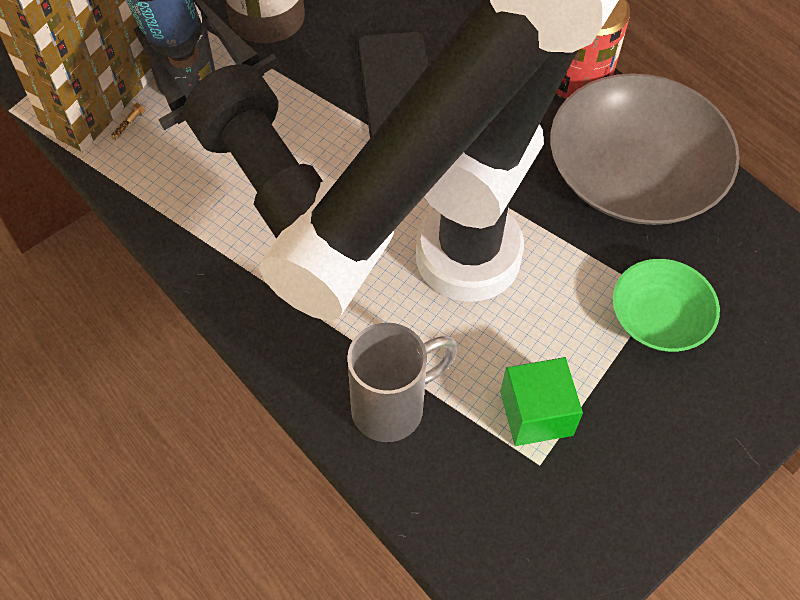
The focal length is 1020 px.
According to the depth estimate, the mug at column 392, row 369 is 0.936 meters from the camera.
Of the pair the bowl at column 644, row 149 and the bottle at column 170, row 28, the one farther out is the bowl.
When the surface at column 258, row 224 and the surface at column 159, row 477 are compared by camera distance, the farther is the surface at column 159, row 477.
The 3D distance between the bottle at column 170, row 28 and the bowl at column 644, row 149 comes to 0.502 meters.
